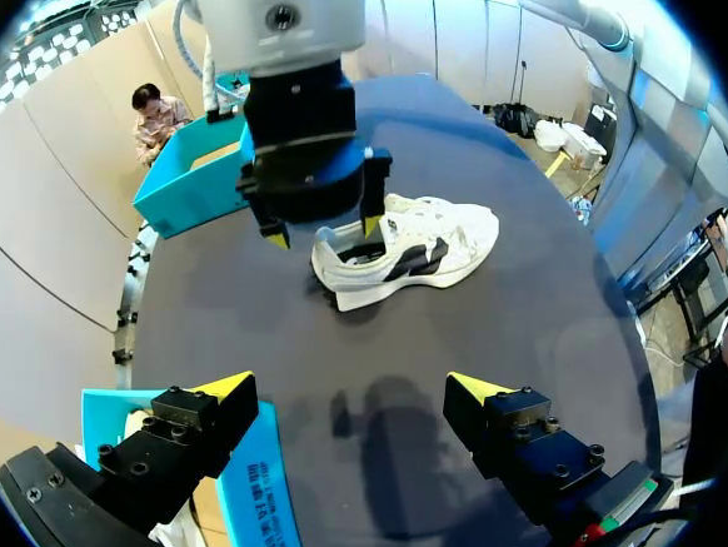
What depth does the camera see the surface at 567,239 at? The surface at 567,239 sits about 39.6 centimeters away.
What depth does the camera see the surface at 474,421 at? The surface at 474,421 sits about 7.6 centimeters away.
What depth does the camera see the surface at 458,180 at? The surface at 458,180 sits about 49.6 centimeters away.
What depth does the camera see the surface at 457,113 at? The surface at 457,113 sits about 65.8 centimeters away.
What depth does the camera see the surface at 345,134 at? The surface at 345,134 sits about 15.4 centimeters away.
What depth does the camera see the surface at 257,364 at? The surface at 257,364 sits about 34.9 centimeters away.
